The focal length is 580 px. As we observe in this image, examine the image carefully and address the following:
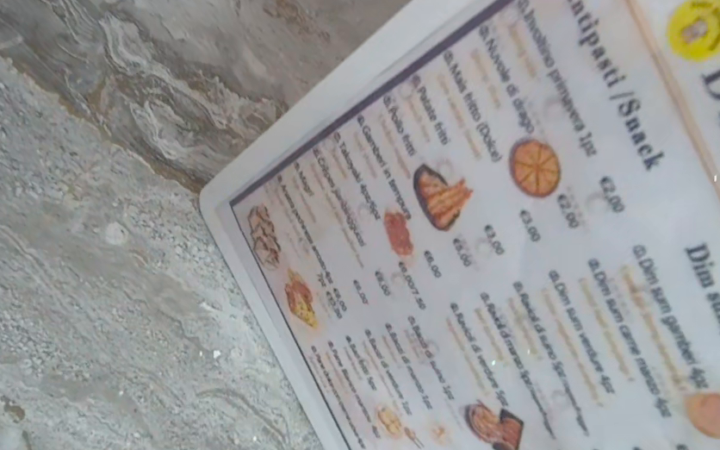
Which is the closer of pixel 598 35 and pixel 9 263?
pixel 598 35

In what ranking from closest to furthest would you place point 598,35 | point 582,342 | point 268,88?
point 598,35
point 582,342
point 268,88

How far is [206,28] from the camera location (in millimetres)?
297

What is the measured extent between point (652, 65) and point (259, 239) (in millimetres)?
163

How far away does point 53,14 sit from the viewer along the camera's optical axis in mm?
262

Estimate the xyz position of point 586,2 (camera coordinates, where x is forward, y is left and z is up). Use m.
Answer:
(0.156, -0.056, 0.052)

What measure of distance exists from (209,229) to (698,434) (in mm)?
204

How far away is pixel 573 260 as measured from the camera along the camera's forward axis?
179 millimetres

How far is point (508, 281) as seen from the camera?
0.194 metres

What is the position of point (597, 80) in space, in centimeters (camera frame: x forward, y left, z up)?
(16.0, -6.0, 3.5)

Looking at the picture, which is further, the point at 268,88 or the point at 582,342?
the point at 268,88

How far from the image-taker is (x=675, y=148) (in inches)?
6.08

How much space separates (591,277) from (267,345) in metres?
0.157

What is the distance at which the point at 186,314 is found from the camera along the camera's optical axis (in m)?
0.262

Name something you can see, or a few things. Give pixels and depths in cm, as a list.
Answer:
- DIM SUM INN menu (556, 221): 17.9 cm

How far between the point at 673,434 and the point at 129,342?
0.206 m

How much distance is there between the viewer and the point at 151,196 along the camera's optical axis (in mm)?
266

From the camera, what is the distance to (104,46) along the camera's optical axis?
270 millimetres
